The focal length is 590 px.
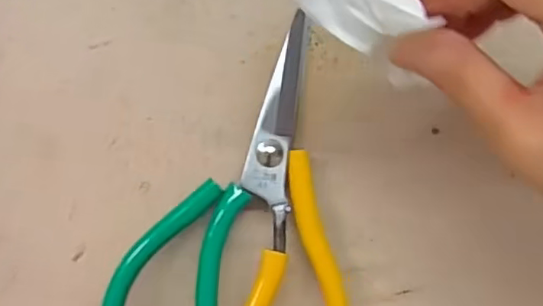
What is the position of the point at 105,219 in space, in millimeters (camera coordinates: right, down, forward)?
(-76, 30, 280)

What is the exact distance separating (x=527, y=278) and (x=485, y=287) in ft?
0.068

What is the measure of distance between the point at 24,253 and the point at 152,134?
77 millimetres

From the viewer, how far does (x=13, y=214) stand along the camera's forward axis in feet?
0.900

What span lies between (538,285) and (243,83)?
17.3 centimetres

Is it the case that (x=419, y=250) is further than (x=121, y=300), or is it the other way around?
(x=419, y=250)

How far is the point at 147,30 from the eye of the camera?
0.277m

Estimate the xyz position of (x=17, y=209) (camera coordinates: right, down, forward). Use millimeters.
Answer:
(-114, 25, 274)

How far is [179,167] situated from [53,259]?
0.069 meters

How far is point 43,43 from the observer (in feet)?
0.898

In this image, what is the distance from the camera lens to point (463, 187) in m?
0.283

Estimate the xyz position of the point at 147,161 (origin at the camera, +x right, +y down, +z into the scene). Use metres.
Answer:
(-0.057, 0.003, 0.280)

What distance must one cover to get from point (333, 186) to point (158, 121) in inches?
3.47

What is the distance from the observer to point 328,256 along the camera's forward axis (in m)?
0.268

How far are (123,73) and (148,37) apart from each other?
0.021 metres

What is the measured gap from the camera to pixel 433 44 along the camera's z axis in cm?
20.7

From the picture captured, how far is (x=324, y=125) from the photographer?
282mm

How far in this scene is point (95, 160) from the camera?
27.9cm

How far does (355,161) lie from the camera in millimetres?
283
